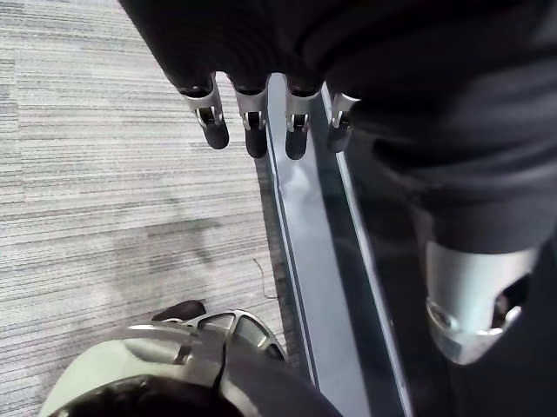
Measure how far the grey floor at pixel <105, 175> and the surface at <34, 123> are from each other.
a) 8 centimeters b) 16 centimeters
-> b)
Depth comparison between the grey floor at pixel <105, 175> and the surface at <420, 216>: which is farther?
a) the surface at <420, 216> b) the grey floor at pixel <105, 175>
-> b)
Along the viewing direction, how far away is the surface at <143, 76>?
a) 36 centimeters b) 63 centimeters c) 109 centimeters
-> b)
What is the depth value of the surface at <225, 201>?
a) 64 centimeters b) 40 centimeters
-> a)
